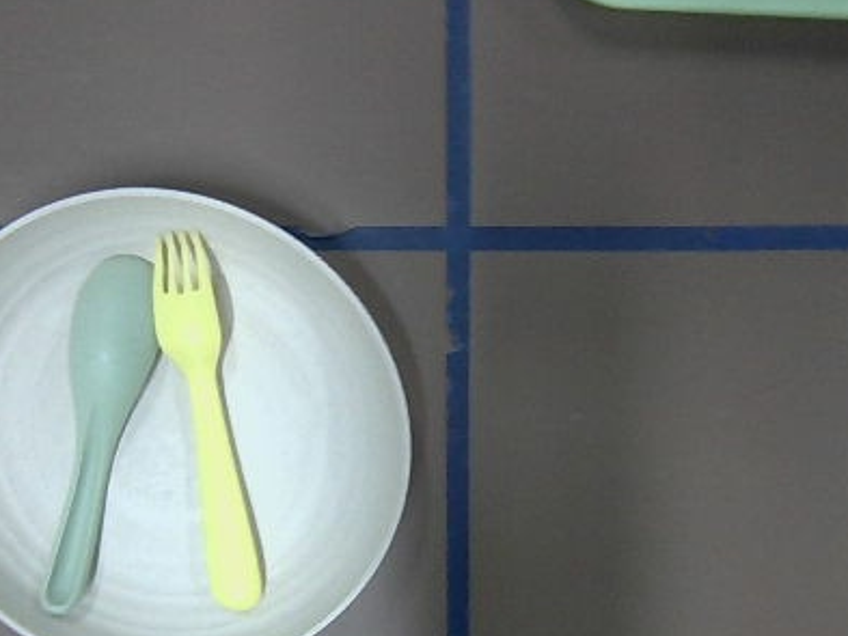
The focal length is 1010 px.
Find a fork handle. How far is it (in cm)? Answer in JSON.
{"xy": [231, 540], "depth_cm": 42.3}
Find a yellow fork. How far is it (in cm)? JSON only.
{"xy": [184, 277], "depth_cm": 39.5}
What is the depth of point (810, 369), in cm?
42.3
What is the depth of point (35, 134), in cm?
39.8
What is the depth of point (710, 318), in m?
0.417
